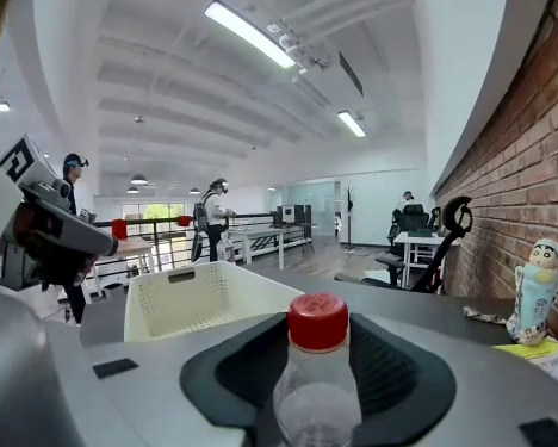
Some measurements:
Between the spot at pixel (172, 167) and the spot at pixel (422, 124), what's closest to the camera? The spot at pixel (422, 124).
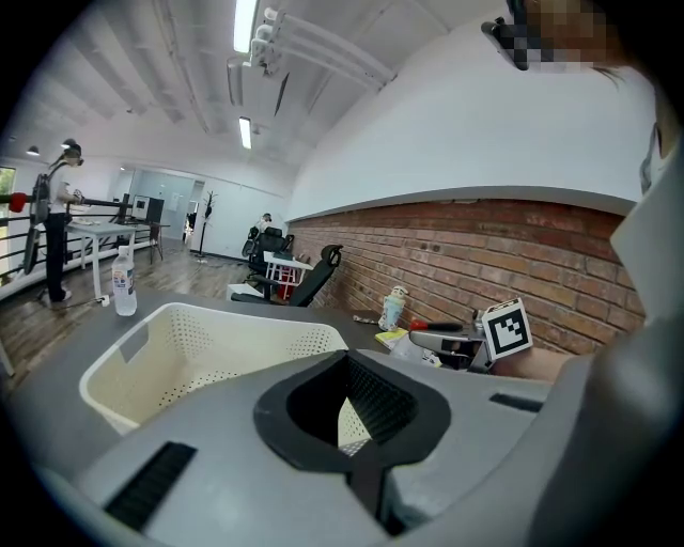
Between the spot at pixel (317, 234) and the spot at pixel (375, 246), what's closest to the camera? The spot at pixel (375, 246).
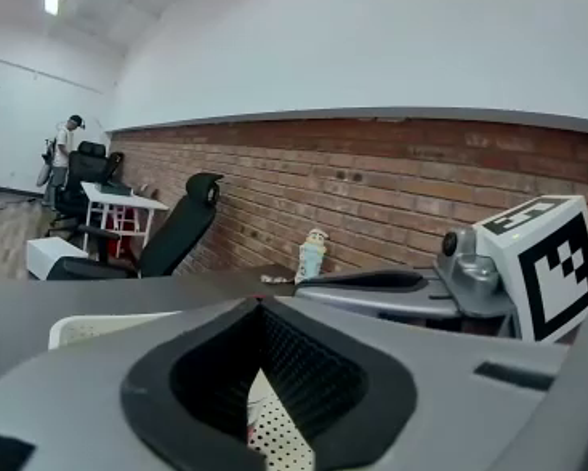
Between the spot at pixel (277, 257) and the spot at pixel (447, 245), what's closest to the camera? The spot at pixel (447, 245).
